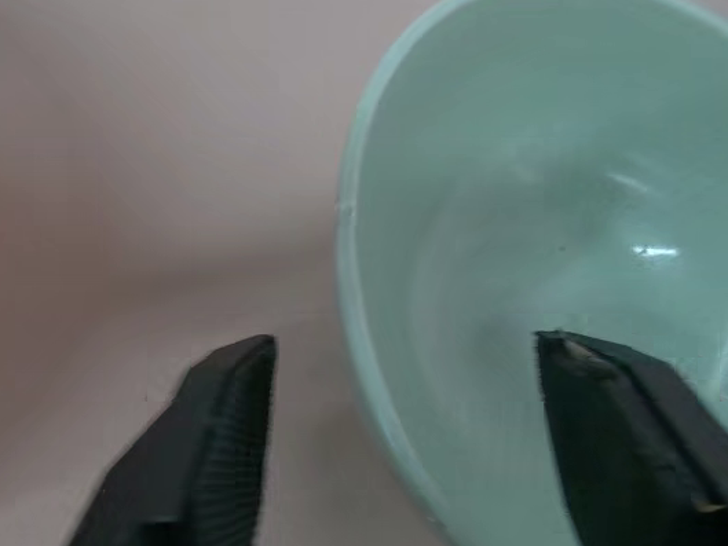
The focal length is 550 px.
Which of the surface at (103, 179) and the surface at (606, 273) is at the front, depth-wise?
surface at (103, 179)
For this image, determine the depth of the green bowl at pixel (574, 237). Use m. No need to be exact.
0.16
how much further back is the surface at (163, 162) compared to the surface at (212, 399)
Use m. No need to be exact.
0.07
